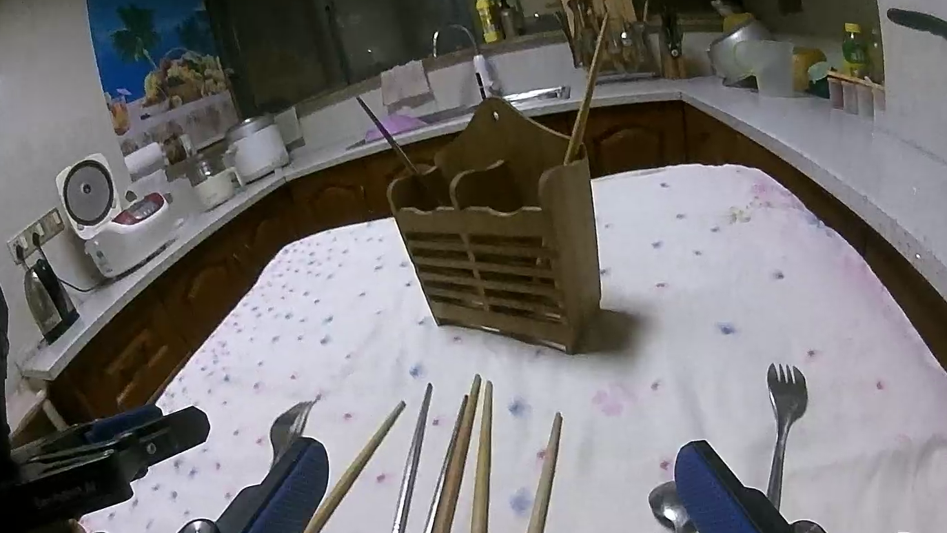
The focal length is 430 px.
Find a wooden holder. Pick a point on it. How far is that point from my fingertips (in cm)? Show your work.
Where the fingertips would meet: at (502, 436), depth ≈ 12.9 cm
Wooden holder: at (504, 260), depth ≈ 30.4 cm
Forward = object depth - fingertip depth = 30.4 - 12.9 = 17.5 cm
Right of the fingertips ≈ 0.3 cm
Down from the fingertips ≈ -7.8 cm
Total distance = √(forward² + right² + down²) = √(17.5² + 0.3² + (-7.8)²) = 19.2 cm
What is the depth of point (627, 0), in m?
1.268
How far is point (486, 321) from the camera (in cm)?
35.5
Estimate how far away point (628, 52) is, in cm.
131.2
